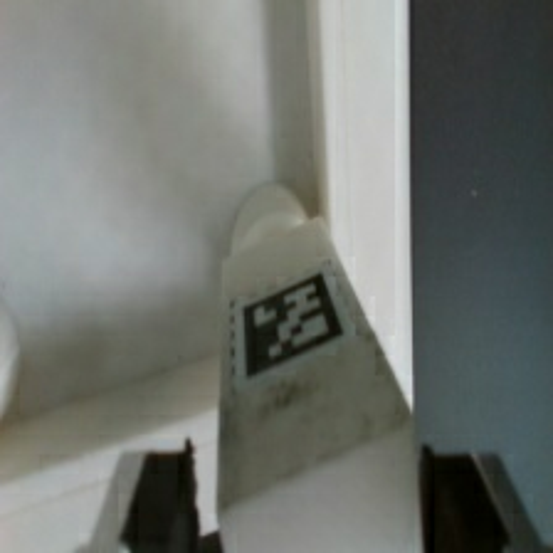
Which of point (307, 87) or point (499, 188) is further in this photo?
point (499, 188)

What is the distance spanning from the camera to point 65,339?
15.1 cm

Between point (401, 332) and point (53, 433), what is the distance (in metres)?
0.13

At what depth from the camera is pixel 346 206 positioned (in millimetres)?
128

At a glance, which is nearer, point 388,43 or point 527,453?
point 388,43

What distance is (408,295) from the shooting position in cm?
13.7

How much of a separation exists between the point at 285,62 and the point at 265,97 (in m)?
0.01

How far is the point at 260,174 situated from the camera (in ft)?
0.49

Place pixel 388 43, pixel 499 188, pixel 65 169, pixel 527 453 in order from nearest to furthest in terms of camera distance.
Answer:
1. pixel 388 43
2. pixel 65 169
3. pixel 499 188
4. pixel 527 453

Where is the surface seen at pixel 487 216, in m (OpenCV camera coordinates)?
(0.089, -0.014, 0.169)

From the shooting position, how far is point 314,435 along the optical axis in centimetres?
7.4

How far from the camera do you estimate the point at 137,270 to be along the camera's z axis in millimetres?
150

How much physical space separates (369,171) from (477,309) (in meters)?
0.08

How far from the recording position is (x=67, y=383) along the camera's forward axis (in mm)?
155

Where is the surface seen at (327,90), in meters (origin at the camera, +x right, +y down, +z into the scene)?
(0.014, -0.031, 0.120)

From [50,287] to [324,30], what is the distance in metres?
0.11

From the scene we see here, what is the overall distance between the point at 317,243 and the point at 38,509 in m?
0.11

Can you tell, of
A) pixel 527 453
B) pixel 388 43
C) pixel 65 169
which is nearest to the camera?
pixel 388 43

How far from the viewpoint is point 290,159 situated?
14.9cm

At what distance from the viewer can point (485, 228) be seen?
17.0cm

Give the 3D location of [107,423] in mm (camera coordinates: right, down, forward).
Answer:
(-64, 31, 144)

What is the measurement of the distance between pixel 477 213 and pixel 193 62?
12.2 centimetres

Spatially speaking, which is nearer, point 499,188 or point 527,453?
point 499,188
